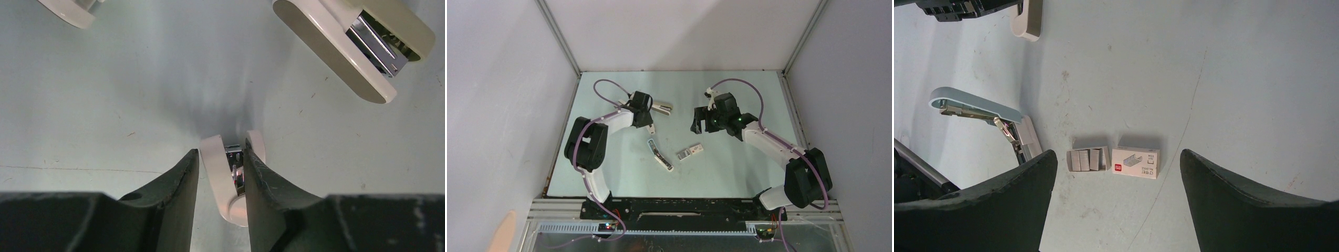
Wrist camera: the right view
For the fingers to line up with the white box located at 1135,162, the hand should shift 0.021 meters to the right.
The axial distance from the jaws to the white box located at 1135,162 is 0.052 meters.
